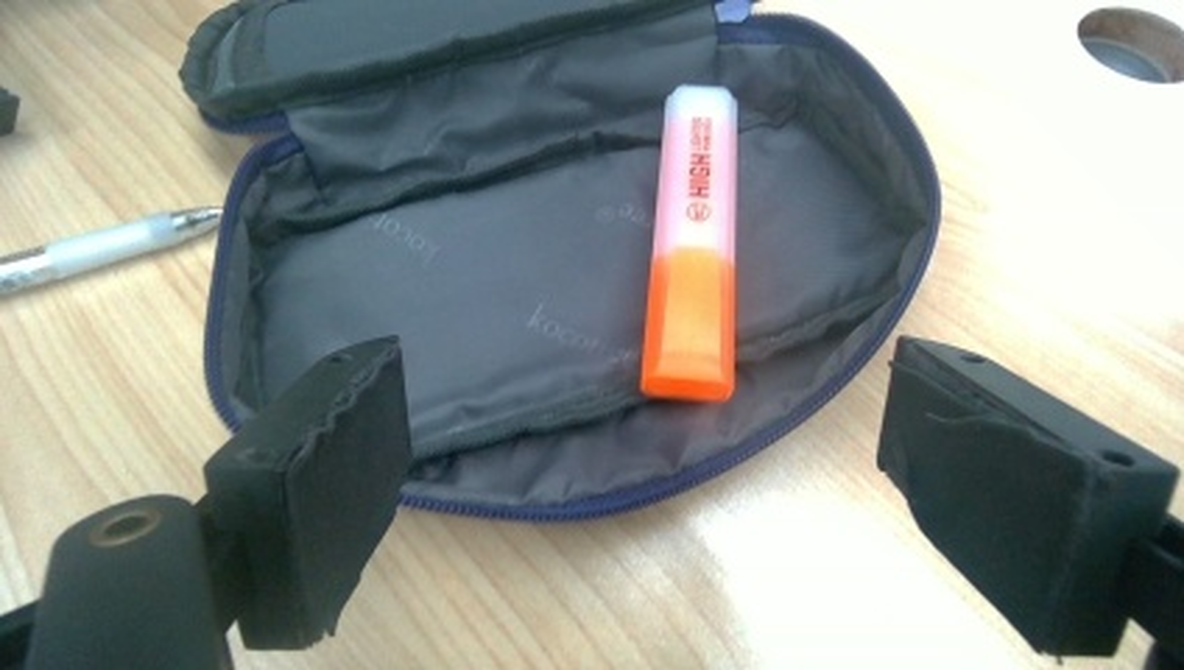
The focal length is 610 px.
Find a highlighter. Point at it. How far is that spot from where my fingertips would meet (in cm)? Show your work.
Where the fingertips would meet: pixel (638, 369), depth ~ 11.2 cm
Highlighter: pixel (693, 244), depth ~ 17.6 cm
Ahead = object depth - fingertip depth = 17.6 - 11.2 = 6.4 cm
Right of the fingertips ~ 2.1 cm
Down from the fingertips ~ -3.3 cm
Distance = sqrt(ahead**2 + right**2 + down**2) = sqrt(6.4**2 + 2.1**2 + (-3.3)**2) = 7.5 cm
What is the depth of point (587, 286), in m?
0.193
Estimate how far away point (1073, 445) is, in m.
0.065
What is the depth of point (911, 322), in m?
0.196
